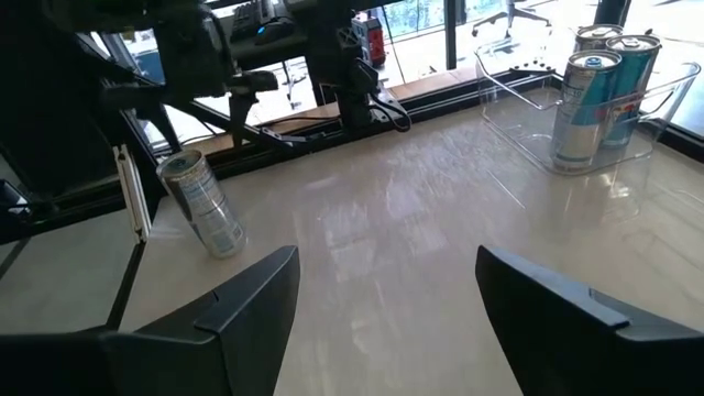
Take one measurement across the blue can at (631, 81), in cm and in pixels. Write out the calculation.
Actual span ~ 12.7 cm
Opposite edges: (629, 139), (633, 35)
Span in the image = sqrt((633 - 629)**2 + (139 - 35)**2) = 104 px
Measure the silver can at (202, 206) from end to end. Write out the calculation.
Actual span ~ 14.2 cm
Opposite edges: (174, 154), (229, 255)
Span in the image = sqrt((229 - 174)**2 + (255 - 154)**2) = 115 px
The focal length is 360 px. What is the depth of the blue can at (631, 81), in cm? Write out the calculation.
Depth = focal length * actual span / span in the image = 360 * 12.7 / 104 = 44.0 cm
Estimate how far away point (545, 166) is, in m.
0.488
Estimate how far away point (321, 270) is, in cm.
41.9
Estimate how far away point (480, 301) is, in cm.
35.0
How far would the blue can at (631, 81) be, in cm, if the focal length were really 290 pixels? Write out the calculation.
Depth = focal length * actual span / span in the image = 290 * 12.7 / 104 = 35.4 cm
